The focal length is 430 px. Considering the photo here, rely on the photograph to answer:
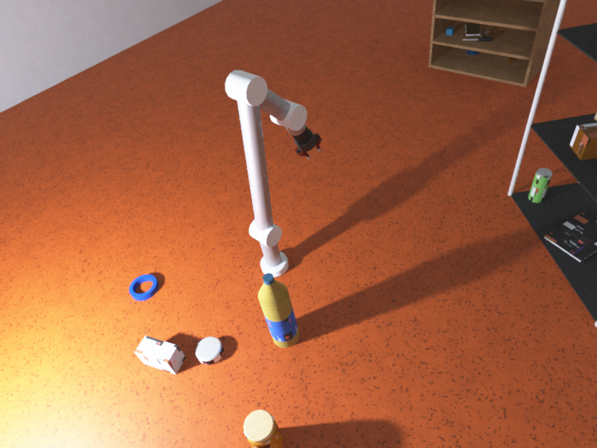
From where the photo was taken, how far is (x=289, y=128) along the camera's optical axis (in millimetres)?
1296

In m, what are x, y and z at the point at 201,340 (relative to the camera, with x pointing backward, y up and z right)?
(-1.395, -0.376, -0.313)

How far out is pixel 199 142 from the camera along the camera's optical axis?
227.5cm

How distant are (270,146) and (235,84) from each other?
1040 millimetres

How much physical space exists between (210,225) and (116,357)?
629 mm

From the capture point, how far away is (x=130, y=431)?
125.1 cm

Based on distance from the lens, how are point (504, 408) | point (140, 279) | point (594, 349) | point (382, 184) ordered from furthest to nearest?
1. point (382, 184)
2. point (140, 279)
3. point (594, 349)
4. point (504, 408)

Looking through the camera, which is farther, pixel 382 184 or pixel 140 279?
pixel 382 184

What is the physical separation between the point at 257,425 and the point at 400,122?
1.601m

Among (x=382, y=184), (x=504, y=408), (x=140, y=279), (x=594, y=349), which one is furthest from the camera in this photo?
(x=382, y=184)

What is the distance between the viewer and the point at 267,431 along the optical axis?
105.5cm

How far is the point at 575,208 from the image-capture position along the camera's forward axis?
5.239 feet

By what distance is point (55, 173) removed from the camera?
7.420ft

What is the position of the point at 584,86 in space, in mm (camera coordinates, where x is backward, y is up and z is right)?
(-2147, 686, 1426)

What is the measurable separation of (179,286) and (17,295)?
2.183 feet

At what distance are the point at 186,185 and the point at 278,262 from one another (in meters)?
0.730

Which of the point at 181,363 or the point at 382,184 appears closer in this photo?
the point at 181,363

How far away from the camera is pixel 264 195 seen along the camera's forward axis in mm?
1344

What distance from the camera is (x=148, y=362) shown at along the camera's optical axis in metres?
1.369

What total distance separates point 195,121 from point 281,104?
52.98 inches

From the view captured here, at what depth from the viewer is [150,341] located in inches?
53.68

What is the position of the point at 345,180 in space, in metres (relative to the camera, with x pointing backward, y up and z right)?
(-1.900, 0.192, 0.206)

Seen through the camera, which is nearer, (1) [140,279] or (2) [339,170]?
(1) [140,279]
